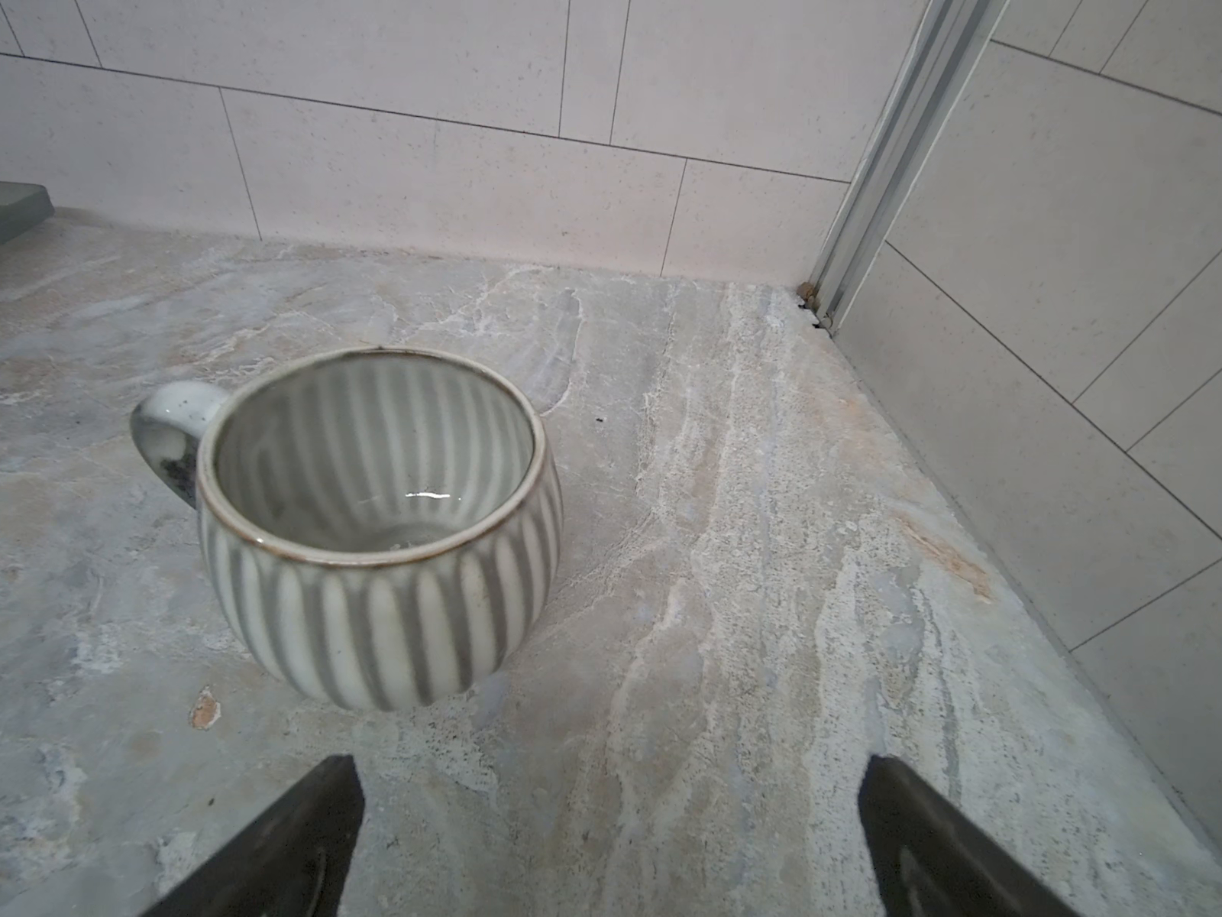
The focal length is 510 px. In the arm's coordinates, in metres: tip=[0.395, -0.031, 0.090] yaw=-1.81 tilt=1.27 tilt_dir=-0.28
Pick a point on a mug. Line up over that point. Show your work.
Mug: at (369, 482)
Where the gripper would land: (560, 889)
Gap right in the picture ≈ -0.077 m
Gap up in the picture ≈ 0.102 m
Picture right, in the arm's axes = (cos(yaw), sin(yaw)) = (cos(-1.81), sin(-1.81)) = (-0.237, -0.972)
Picture up, in the arm's axes = (-sin(yaw), cos(yaw)) = (0.972, -0.237)
Move = gap right × picture right + gap up × picture up = -0.077 × (-0.237, -0.972) + 0.102 × (0.972, -0.237) = (0.117, 0.051) m
New position = tip + move = (0.395, -0.031) + (0.117, 0.051) = (0.512, 0.020) m
Length of the move = √(0.117² + 0.051²) = 0.128 m
Lined up before moving (within 0.02 m)? 0.128 ≥ 0.02, so no
